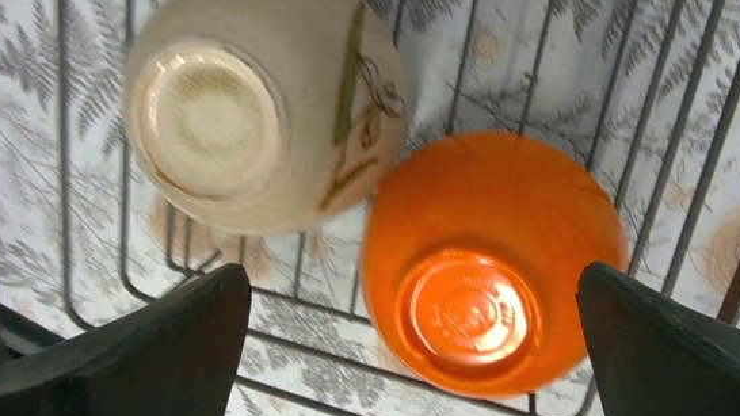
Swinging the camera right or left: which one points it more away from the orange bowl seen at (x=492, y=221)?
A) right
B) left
B) left
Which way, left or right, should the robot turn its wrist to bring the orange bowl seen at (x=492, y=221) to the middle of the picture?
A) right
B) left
A) right
